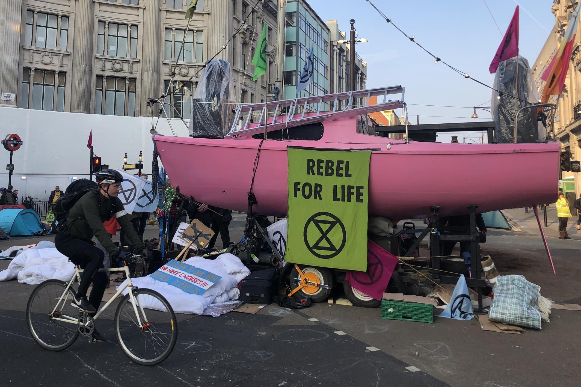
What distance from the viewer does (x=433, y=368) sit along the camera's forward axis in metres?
3.74

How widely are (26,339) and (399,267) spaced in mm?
4602

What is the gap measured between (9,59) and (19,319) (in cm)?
2512

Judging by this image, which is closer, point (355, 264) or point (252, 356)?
point (252, 356)

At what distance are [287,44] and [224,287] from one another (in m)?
35.8

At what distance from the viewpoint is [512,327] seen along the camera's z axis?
4.79 meters

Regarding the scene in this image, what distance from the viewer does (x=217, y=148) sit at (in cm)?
676

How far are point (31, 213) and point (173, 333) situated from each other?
1323cm

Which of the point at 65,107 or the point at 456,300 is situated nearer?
the point at 456,300

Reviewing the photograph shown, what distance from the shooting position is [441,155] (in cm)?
579

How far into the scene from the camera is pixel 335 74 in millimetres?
48281

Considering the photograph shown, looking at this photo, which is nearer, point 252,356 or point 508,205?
point 252,356

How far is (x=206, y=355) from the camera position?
397cm

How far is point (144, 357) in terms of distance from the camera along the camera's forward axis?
3.71 metres

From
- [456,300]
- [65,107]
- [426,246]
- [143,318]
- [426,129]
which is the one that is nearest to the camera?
[143,318]

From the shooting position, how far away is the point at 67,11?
26125 mm

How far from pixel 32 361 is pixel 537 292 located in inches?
220

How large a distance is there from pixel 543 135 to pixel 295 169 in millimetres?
3564

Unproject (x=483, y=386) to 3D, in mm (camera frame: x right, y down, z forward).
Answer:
(1581, 1577, 3391)

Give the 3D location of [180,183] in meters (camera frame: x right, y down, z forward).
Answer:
(-1.98, -0.18, 7.44)

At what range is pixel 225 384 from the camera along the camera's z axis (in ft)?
11.0

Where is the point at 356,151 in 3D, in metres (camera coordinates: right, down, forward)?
(0.94, -0.60, 5.89)

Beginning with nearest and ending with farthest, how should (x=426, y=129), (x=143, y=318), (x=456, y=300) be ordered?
1. (x=143, y=318)
2. (x=456, y=300)
3. (x=426, y=129)
